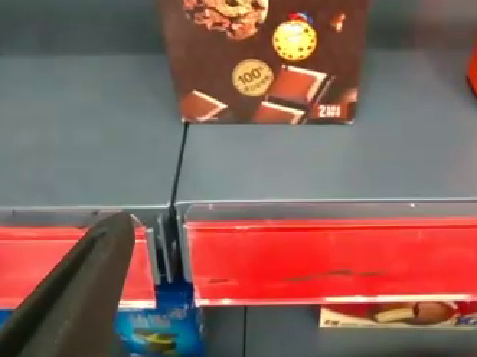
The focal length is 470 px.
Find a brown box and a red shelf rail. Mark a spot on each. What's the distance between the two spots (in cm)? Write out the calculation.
Brown box: at (264, 39), depth ≈ 21.1 cm
Red shelf rail: at (296, 262), depth ≈ 21.1 cm
Offset across the image ≈ 10.2 cm
Depth offset = 21.1 − 21.1 = 0.0 cm
Straight-line distance = √(offset across the image² + depth offset²) = √(10.2² + 0.0²) = 10.2 cm
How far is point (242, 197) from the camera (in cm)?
21.1
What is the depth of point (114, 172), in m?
0.226
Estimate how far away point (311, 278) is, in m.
0.214
